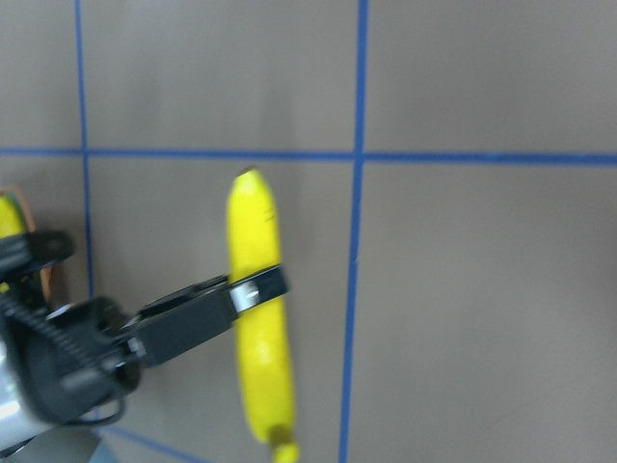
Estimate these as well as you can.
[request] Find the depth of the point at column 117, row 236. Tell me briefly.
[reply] Looks like 56.0 cm.
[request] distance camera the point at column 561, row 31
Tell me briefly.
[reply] 37.5 cm from the camera.
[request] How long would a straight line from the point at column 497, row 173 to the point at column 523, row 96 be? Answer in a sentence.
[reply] The distance is about 6.9 cm.
